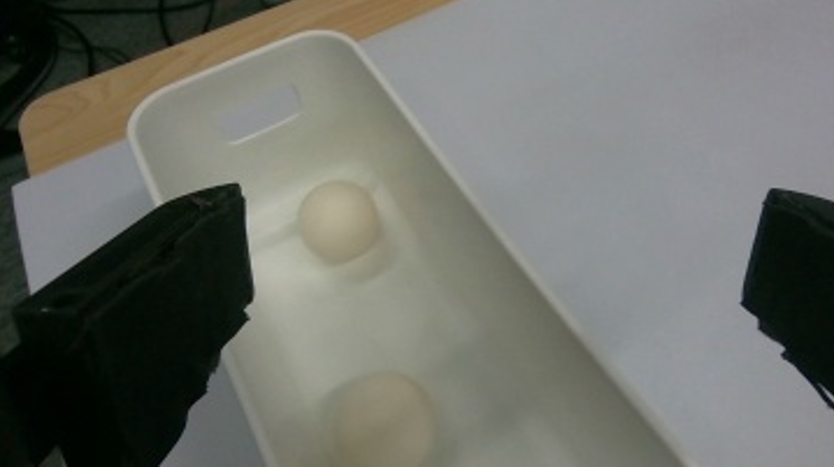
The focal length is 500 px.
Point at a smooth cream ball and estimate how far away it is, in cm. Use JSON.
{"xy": [340, 214], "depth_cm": 24.2}
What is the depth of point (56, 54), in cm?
128.3
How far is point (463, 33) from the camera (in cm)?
35.9
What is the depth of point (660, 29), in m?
0.361
